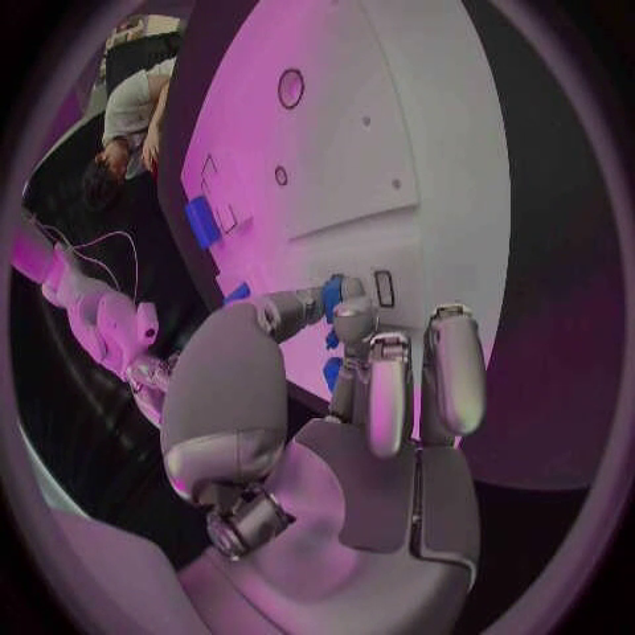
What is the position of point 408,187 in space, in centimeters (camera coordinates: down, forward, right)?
(-5.5, 7.7, 4.6)

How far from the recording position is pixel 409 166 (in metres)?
0.072

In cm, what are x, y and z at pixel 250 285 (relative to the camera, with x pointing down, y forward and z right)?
(-3.6, 23.0, -9.6)

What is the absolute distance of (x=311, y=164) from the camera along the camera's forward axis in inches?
3.95

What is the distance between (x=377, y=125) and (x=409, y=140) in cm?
1.8

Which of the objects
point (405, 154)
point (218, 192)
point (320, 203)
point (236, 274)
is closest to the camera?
point (405, 154)

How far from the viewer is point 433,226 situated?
8.5cm

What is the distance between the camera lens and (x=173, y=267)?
474 mm

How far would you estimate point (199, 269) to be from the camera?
0.399 meters

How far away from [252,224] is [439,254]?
0.575ft

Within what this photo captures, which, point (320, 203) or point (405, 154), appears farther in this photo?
point (320, 203)

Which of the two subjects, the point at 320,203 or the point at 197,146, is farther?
the point at 197,146

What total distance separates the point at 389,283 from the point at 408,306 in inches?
0.71

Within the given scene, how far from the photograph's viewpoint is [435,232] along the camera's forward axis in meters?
0.085

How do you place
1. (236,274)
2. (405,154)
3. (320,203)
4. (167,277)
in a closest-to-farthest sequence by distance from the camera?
1. (405,154)
2. (320,203)
3. (236,274)
4. (167,277)

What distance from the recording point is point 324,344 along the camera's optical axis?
0.209 meters

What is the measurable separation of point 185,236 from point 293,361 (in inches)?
14.77

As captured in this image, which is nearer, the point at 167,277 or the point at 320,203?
the point at 320,203

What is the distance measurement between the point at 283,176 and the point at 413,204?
93 mm

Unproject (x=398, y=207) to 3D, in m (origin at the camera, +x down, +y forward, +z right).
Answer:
(-0.049, 0.085, 0.043)

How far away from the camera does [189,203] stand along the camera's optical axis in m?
0.185

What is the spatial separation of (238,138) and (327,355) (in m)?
0.213

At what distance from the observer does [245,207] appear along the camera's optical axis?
0.159 meters
